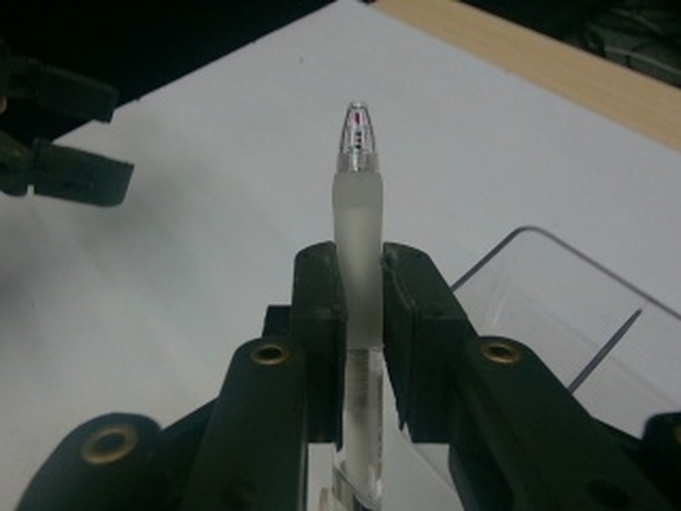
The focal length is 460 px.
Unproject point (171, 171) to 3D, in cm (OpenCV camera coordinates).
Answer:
(-12.8, -6.3, 34.3)

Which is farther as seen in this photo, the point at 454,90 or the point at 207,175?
the point at 454,90

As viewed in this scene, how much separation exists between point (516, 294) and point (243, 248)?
165 mm

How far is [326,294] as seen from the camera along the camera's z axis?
8.2cm

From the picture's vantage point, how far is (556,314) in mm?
253

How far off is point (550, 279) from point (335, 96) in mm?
222

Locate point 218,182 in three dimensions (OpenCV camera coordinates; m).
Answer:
(-0.089, -0.053, 0.332)

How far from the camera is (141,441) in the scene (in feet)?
0.18

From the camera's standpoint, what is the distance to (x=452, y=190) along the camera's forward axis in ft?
1.02

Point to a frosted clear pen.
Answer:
(358, 203)

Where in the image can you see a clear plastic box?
(601, 343)

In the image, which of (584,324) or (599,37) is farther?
(599,37)

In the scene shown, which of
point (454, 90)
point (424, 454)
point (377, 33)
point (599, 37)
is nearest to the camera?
point (424, 454)

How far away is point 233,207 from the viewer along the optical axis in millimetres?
316

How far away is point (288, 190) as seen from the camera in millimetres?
322

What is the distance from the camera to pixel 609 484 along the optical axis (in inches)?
1.93

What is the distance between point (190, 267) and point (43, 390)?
4.13 inches

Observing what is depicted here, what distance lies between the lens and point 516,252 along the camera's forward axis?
27.8 centimetres

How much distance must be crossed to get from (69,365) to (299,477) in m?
0.26
